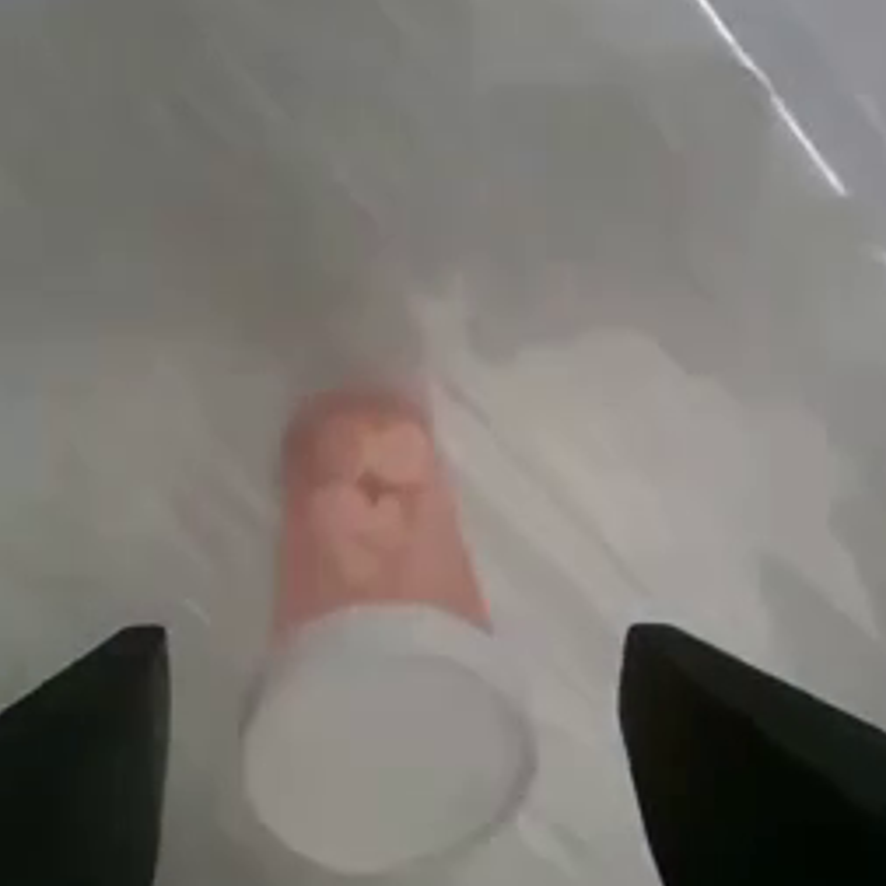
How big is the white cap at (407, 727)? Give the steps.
Physical span ≈ 2.6 cm
Opposite edges: (245, 774), (517, 696)
Span in the image = √((517 - 245)² + (774 - 696)²) = 283 px
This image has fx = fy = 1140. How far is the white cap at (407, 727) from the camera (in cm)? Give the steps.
Depth = focal length · physical span / span in the image = 1140 · 2.6 / 283 = 10.5 cm
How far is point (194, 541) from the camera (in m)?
0.170
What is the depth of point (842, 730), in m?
0.082
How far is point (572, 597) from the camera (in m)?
0.172
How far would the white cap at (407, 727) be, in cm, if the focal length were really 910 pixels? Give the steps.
Depth = focal length · physical span / span in the image = 910 · 2.6 / 283 = 8.4 cm
